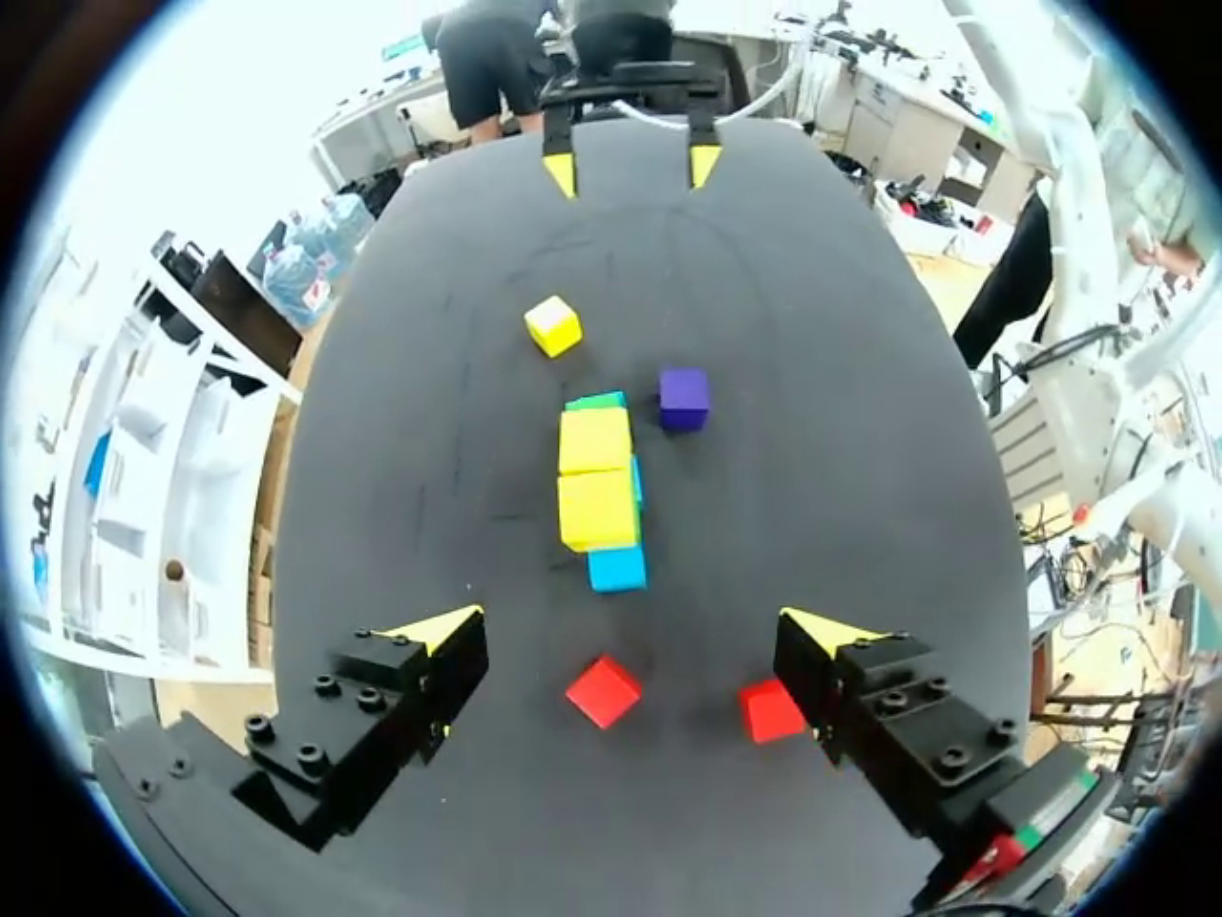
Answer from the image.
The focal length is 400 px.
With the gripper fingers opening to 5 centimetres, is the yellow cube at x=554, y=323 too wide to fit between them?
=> No.
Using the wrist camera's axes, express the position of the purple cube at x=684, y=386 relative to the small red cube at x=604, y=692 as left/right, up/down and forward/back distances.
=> Right by 5.0 centimetres, up by 17.7 centimetres, forward by 6.0 centimetres.
